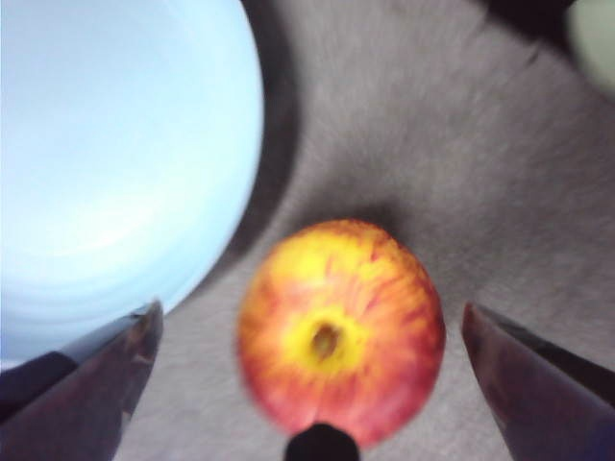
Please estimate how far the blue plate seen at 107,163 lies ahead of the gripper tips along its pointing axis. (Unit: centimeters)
7.3 cm
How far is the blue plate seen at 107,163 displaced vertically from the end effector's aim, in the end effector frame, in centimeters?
Up: 3.0 cm
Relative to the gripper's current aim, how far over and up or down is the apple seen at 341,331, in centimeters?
Right: 0.8 cm, down: 0.3 cm
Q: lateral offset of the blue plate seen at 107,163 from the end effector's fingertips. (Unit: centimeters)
Left: 9.1 cm
